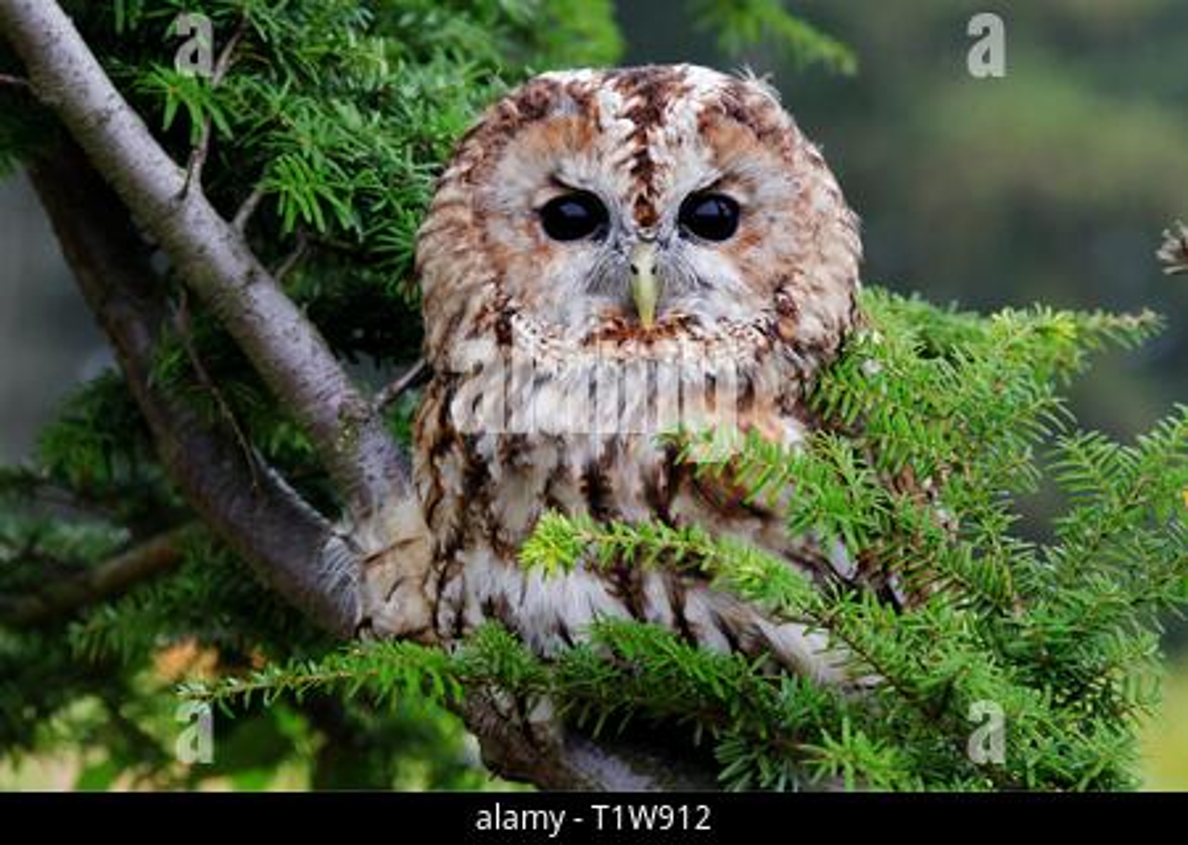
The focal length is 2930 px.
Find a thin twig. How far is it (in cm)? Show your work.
Position in the image: (207, 122)
Opposite edges: (183, 194), (241, 19)
Size in pixels = √((241 − 183)² + (194 − 19)²) = 184 px
Actual size ≈ 5.6 cm
Distance from the camera = focal length × actual size ÷ size in pixels = 2930 × 5.6 ÷ 184 = 89.2 cm
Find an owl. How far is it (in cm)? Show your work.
Position in the image: (621, 341)
Opposite edges: (568, 642), (674, 67)
Size in pixels = √((674 − 568)² + (642 − 67)²) = 585 px
Actual size ≈ 17.3 cm
Distance from the camera = focal length × actual size ÷ size in pixels = 2930 × 17.3 ÷ 585 = 86.6 cm
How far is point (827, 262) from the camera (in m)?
0.880
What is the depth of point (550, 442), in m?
0.865
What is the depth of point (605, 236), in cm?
86.4
